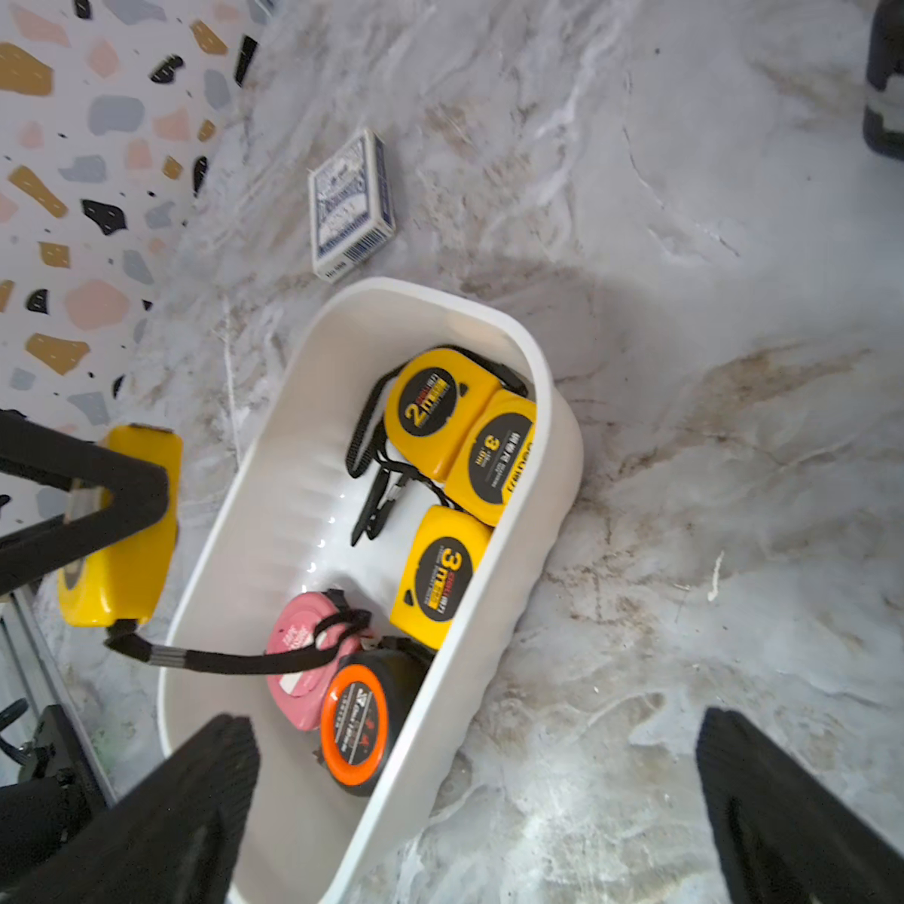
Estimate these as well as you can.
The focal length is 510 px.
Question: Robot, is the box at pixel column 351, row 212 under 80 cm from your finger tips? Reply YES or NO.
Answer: YES

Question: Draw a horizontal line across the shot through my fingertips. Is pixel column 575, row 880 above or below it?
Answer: below

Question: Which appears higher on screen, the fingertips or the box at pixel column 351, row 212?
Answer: the box at pixel column 351, row 212

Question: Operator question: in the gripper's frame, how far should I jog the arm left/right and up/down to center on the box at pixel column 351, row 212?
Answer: 9.3 cm left, 6.7 cm up

